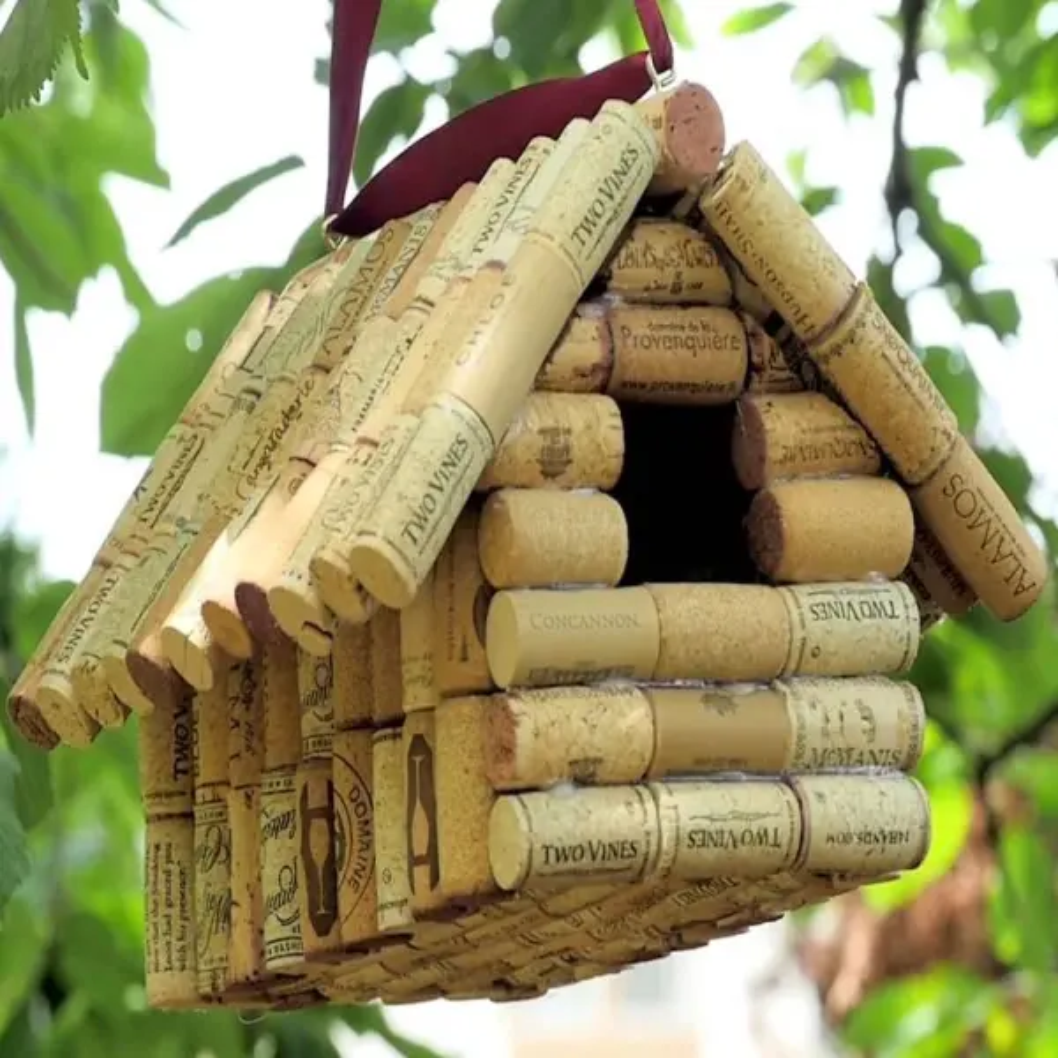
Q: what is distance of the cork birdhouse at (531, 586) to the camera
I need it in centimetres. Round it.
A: 76 cm
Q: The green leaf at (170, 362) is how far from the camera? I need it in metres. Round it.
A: 1.03 m
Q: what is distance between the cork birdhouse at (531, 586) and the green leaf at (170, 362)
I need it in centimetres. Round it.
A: 30 cm
